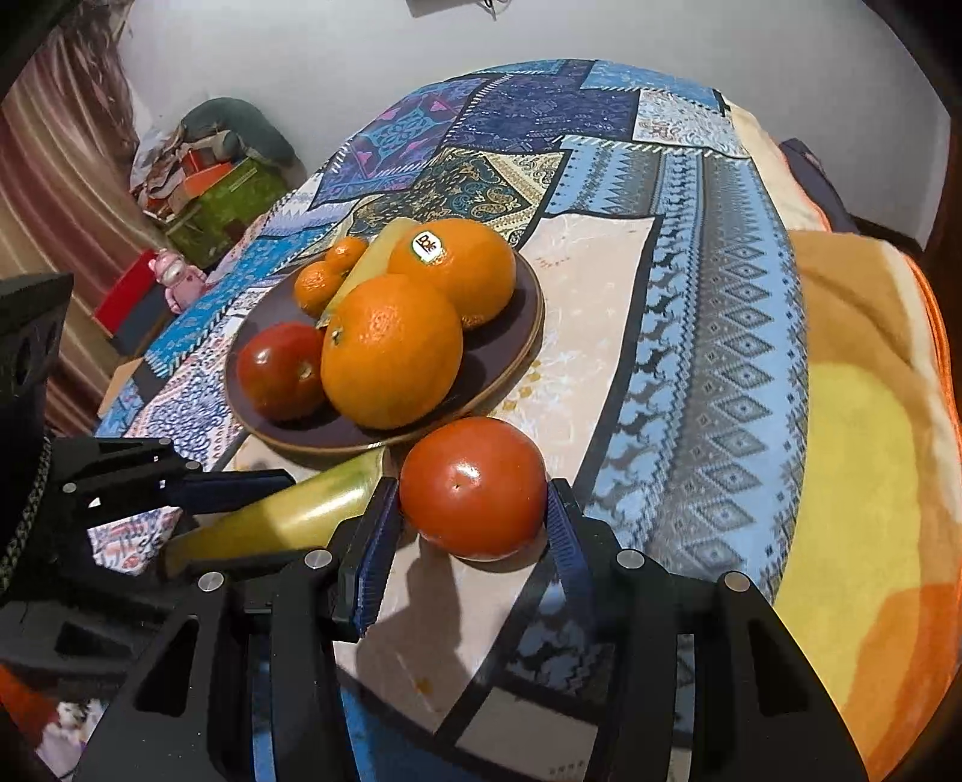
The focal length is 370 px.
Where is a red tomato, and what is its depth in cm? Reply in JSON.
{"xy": [472, 482], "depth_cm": 9.7}
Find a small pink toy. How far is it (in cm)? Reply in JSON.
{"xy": [185, 281], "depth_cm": 73.9}
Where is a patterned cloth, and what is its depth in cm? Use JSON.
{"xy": [662, 392], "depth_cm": 13.8}
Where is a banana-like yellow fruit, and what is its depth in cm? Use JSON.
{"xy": [299, 517], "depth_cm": 11.9}
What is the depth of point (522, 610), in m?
0.109
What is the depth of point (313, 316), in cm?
21.6
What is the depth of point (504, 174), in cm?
29.4
